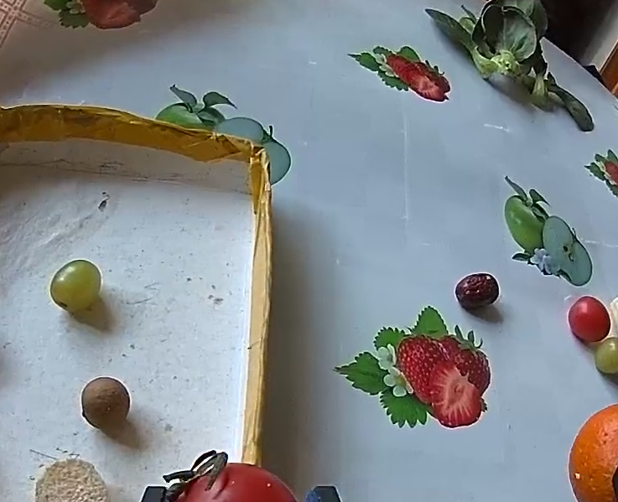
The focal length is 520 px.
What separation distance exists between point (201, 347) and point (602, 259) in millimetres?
340

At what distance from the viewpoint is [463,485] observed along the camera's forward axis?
23.1cm

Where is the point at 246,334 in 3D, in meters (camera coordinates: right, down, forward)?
(-0.031, 0.041, 0.250)

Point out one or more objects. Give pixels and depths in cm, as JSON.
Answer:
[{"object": "green grape", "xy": [75, 285], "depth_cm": 22.4}, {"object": "dried green stem", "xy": [209, 464], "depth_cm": 10.8}, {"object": "brown round longan", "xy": [105, 403], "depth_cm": 18.9}]

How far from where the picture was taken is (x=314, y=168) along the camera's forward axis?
1.113 ft

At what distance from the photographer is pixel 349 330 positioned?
0.274m

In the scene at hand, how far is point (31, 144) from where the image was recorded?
0.906ft

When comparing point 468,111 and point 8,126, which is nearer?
point 8,126

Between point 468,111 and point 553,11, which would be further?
point 553,11

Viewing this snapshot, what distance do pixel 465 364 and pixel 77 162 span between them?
0.258 metres

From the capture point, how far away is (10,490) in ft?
0.558

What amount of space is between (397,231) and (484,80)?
245 mm

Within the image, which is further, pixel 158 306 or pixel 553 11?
pixel 553 11

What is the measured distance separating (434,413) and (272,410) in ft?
0.288

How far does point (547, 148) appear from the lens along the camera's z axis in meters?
0.451

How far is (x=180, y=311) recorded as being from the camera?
25.0 centimetres

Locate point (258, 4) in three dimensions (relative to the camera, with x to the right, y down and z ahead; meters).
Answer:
(-0.036, -0.216, 0.412)

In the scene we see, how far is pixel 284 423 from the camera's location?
229 mm
